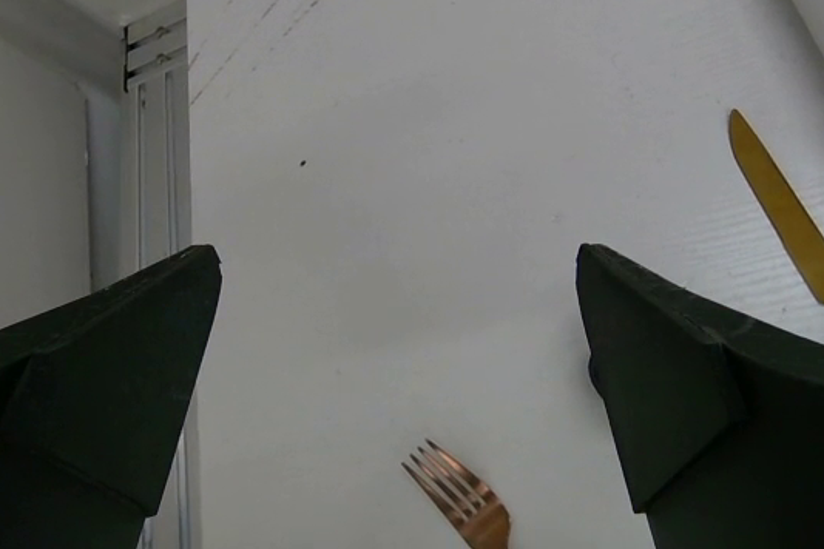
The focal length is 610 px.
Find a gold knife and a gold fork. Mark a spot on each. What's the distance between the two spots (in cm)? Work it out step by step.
Gold knife: pixel (818, 264), depth ≈ 28.0 cm
Gold fork: pixel (462, 495), depth ≈ 30.6 cm
Difference across the image ≈ 20.4 cm
Depth difference = 30.6 - 28.0 = 2.6 cm
Total distance = √(difference across the image² + depth difference²) = √(20.4² + 2.6²) = 20.6 cm
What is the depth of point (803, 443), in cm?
6.3
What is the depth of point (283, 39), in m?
0.46
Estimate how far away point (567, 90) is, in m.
0.36
